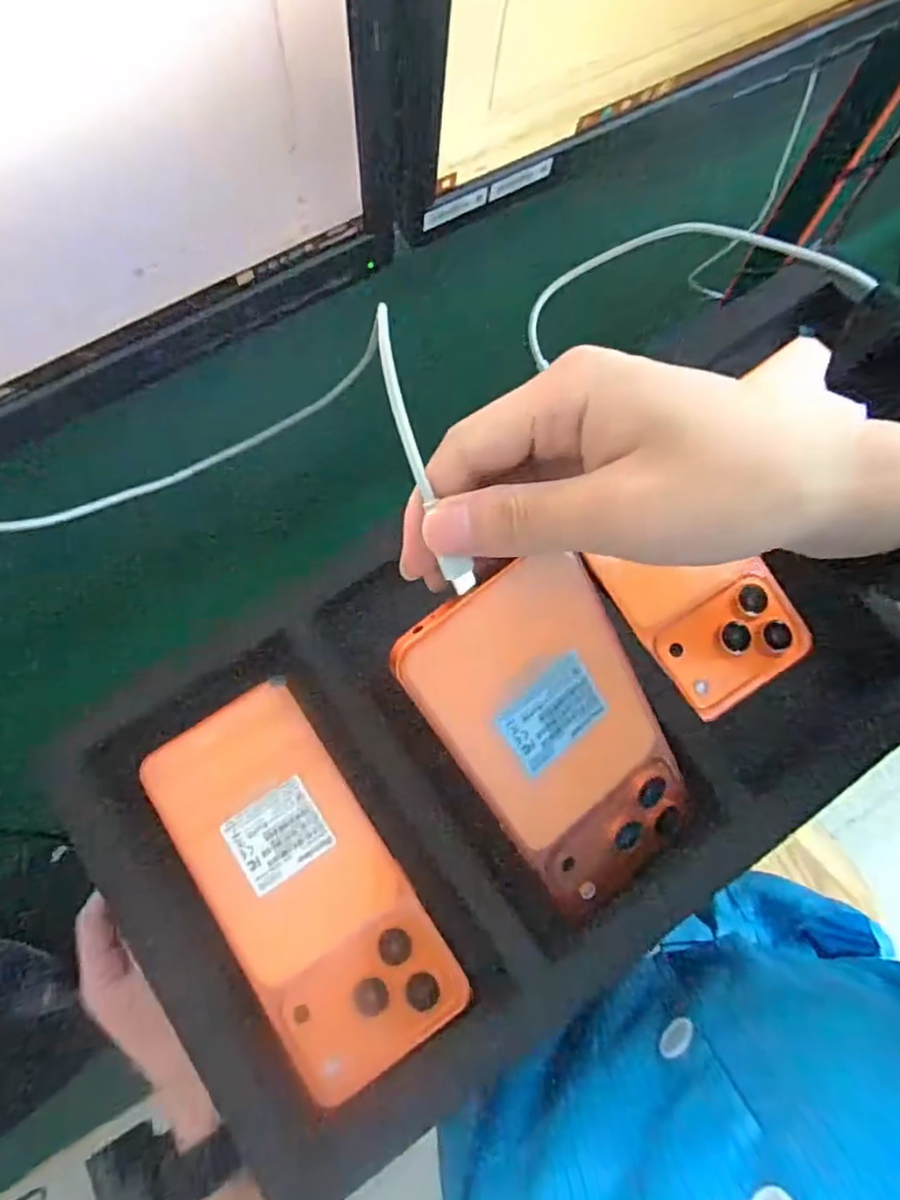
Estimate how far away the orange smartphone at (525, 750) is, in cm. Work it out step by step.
Edges: (446, 601), (637, 872)
Real size across the line of sight: about 12.8 cm
Apparent size = sqrt((637 - 446)^2 + (872 - 601)^2) = 332 px
Focal length: about 650 px
Depth = focal length * real size / apparent size = 650 * 12.8 / 332 = 25.1 cm
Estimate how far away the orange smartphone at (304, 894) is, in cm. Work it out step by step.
Edges: (196, 724), (401, 1061)
Real size across the line of sight: about 17.1 cm
Apparent size = sqrt((401 - 196)^2 + (1061 - 724)^2) = 394 px
Depth = focal length * real size / apparent size = 650 * 17.1 / 394 = 28.2 cm
